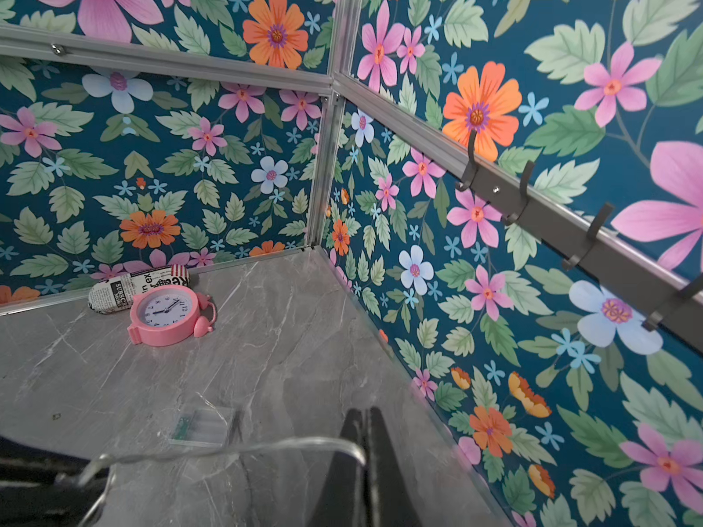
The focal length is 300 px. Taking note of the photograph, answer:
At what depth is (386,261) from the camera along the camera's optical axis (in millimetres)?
612

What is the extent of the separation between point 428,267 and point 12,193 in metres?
0.701

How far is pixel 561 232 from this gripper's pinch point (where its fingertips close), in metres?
0.306

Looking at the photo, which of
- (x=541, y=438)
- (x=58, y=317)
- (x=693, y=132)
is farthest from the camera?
(x=58, y=317)

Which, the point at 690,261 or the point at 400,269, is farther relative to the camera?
the point at 400,269

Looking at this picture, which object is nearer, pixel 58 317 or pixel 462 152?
pixel 462 152

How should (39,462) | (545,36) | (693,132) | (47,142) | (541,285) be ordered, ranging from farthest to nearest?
(47,142) > (541,285) > (545,36) > (693,132) > (39,462)

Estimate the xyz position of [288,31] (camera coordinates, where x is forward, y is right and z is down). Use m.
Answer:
(0.540, -0.116, -0.403)

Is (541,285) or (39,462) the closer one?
(39,462)

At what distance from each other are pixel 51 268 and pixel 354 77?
69.3 centimetres

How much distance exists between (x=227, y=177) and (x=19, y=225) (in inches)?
13.87

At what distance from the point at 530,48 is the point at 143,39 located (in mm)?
544

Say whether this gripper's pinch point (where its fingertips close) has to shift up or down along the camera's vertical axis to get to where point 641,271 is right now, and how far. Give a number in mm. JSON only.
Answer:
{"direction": "up", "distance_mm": 42}

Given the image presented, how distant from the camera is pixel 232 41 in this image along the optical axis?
0.507m

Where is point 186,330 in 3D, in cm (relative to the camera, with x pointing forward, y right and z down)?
(55.4, -30.6, 11.5)

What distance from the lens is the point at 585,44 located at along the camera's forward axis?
0.912 feet

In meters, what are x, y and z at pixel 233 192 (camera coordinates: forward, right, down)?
(0.685, -0.273, -0.155)

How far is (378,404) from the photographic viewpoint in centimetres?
54.4

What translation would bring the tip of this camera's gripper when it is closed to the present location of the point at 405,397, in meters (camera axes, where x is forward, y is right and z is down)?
(0.471, 0.103, 0.190)

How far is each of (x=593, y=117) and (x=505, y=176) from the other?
9.2cm

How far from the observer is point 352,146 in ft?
2.101

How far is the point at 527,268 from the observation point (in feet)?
1.236

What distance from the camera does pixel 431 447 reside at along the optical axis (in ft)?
1.695

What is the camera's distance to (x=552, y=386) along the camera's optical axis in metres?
0.379

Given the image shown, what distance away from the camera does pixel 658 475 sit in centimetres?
30.4

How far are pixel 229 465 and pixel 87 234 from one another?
1.616 feet

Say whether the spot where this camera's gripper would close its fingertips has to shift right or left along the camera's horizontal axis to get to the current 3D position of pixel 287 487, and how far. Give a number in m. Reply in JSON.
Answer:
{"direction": "left", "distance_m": 0.093}
